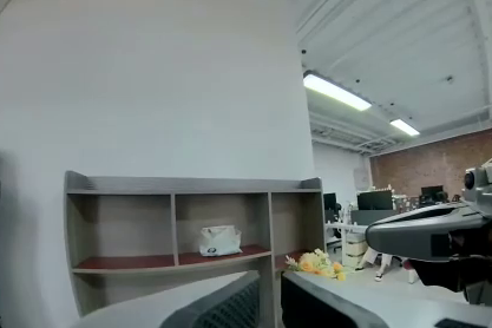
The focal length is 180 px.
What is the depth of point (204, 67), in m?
0.662
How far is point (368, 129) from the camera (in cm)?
376.9
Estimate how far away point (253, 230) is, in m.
0.699
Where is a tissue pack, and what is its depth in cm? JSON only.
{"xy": [221, 238], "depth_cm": 55.0}
